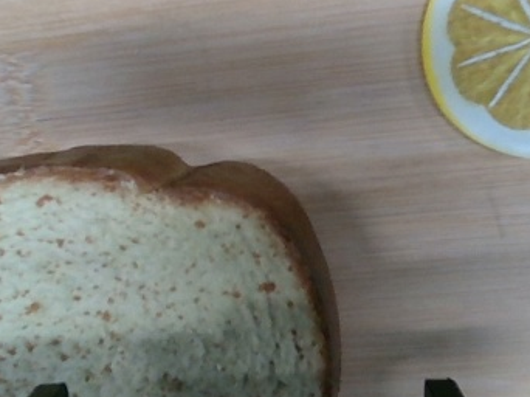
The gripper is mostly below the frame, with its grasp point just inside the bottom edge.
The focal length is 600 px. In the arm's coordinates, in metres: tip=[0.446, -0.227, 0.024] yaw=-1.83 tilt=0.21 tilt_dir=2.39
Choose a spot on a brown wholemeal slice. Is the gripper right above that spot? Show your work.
Brown wholemeal slice: pixel (141, 278)
Spot straight below the gripper: (248, 389)
Gap right in the image ≈ -0.027 m
Gap up in the image ≈ 0.033 m
Image right, in the arm's axes = (cos(yaw), sin(yaw)) = (cos(-1.83), sin(-1.83)) = (-0.256, -0.967)
Image up, in the arm's axes = (-sin(yaw), cos(yaw)) = (0.967, -0.256)
Move = gap right × image right + gap up × image up = -0.027 × (-0.256, -0.967) + 0.033 × (0.967, -0.256) = (0.039, 0.018) m
Target = tip + move = (0.446, -0.227) + (0.039, 0.018) = (0.485, -0.209) m
Distance to move = √(0.039² + 0.018²) = 0.043 m
Lined up (within 0.02 m)? 0.043 ≥ 0.02, so no
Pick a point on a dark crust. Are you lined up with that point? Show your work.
Dark crust: pixel (152, 168)
Spot straight below the gripper: (248, 389)
Gap right in the image ≈ -0.024 m
Gap up in the image ≈ 0.061 m
Image right, in the arm's axes = (cos(yaw), sin(yaw)) = (cos(-1.83), sin(-1.83)) = (-0.256, -0.967)
Image up, in the arm's axes = (-sin(yaw), cos(yaw)) = (0.967, -0.256)
Move = gap right × image right + gap up × image up = -0.024 × (-0.256, -0.967) + 0.061 × (0.967, -0.256) = (0.065, 0.008) m
Target = tip + move = (0.446, -0.227) + (0.065, 0.008) = (0.511, -0.219) m
Distance to move = √(0.065² + 0.008²) = 0.065 m
Lined up (within 0.02 m)? 0.065 ≥ 0.02, so no
